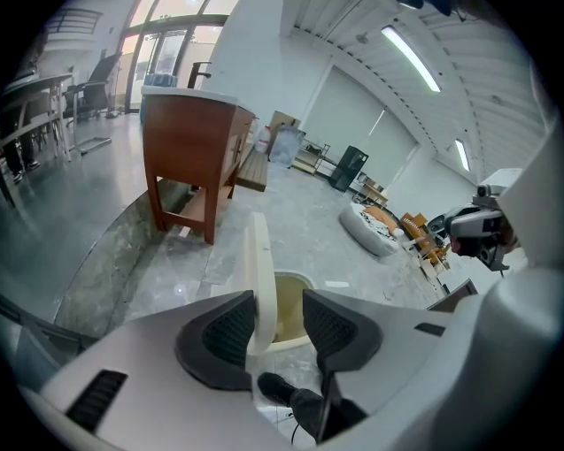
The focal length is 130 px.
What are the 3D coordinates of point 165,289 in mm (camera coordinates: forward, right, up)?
(476, -558, -307)

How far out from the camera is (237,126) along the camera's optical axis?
1.549 ft

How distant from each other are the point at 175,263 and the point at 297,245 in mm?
854

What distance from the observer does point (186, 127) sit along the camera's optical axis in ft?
1.158

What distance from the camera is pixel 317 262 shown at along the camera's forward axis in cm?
103.5

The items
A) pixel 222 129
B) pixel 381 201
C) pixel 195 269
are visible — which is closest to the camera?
pixel 222 129

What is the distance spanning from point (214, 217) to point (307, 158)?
297.5 centimetres

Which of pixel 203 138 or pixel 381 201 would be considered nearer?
pixel 203 138

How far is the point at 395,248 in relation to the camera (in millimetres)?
1369

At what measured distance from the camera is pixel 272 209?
1.330m

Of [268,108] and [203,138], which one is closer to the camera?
[203,138]

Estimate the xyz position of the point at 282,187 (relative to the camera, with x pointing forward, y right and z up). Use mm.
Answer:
(1808, 13, 520)

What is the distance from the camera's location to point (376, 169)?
11.194 feet

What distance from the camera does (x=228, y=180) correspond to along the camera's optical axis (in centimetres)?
106.5

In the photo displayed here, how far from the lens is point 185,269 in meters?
0.596

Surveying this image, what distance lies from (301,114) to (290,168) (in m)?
1.235

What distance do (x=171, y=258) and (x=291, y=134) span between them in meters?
2.623

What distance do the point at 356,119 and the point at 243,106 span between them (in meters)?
3.576

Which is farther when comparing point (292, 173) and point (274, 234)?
point (292, 173)

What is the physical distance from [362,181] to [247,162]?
3373 millimetres

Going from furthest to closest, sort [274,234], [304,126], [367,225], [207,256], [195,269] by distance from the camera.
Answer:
[304,126] > [367,225] > [274,234] > [207,256] > [195,269]

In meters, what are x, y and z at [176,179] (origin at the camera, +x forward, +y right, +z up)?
(0.475, -0.457, 0.205)

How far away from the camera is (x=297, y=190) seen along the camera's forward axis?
6.444 ft
